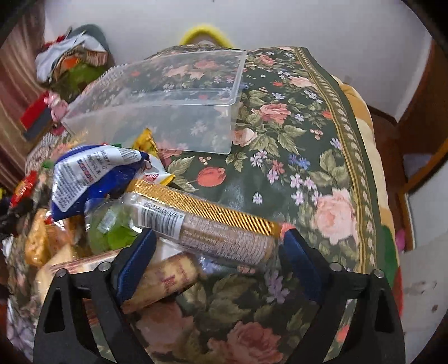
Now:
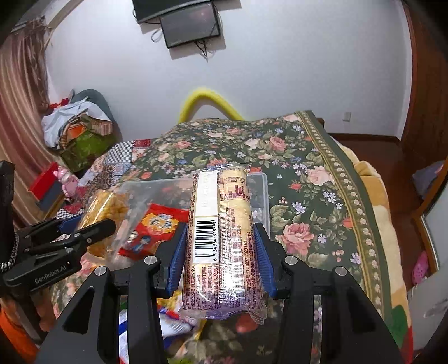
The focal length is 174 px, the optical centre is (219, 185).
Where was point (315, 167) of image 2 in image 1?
[299, 77]
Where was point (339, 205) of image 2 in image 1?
[319, 101]
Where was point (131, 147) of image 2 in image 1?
hidden
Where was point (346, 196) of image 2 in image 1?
[327, 98]
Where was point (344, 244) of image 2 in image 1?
[324, 128]
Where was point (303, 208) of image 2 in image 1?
[282, 96]
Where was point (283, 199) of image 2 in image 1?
[263, 88]
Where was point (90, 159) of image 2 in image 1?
[82, 86]
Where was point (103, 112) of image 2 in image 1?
[99, 43]
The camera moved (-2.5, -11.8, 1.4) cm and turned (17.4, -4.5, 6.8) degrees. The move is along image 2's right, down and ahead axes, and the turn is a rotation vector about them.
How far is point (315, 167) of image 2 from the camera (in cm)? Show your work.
Match in image 1: (299, 77)
Lens distortion: too large to triangulate
Estimated depth ≈ 31.4 cm
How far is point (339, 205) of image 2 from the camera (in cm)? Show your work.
Match in image 1: (319, 101)
Lens distortion: too large to triangulate
Estimated depth ≈ 23.2 cm
